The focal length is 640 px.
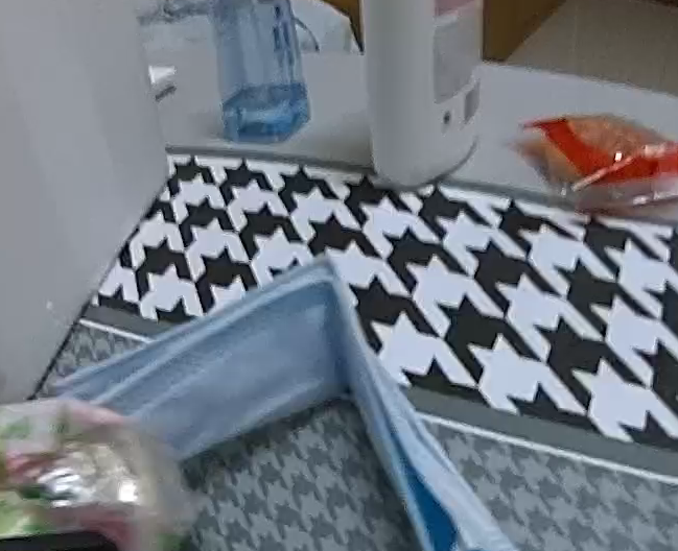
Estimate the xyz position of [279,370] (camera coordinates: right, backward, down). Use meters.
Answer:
(-0.017, -0.175, 0.026)

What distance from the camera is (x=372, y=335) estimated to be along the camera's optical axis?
0.223m

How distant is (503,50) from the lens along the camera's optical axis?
7.654 feet

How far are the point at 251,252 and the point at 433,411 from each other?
0.381 feet

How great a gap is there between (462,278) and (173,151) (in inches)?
8.08

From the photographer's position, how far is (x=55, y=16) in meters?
0.220

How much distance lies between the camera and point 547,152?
11.34 inches

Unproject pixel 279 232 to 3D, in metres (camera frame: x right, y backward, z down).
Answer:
(-0.026, -0.281, -0.019)

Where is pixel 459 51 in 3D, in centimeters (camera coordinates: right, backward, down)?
(4.7, -26.5, -9.9)

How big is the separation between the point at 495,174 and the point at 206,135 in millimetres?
177

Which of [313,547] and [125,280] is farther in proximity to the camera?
[125,280]

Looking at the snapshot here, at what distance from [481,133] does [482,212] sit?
2.98 inches

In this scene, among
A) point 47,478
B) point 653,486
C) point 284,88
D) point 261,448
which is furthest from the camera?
point 284,88

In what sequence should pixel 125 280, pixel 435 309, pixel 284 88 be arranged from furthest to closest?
pixel 284 88
pixel 125 280
pixel 435 309

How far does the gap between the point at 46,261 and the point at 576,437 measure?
0.200 m

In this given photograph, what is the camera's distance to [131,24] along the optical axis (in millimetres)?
275

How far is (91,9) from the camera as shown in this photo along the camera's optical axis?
242mm

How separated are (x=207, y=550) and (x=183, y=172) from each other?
0.732 feet

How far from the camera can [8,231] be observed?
8.10 inches

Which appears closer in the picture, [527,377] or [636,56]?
[527,377]

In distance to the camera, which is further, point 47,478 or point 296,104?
point 296,104

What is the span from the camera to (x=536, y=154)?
307 mm

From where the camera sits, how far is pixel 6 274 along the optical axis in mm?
206
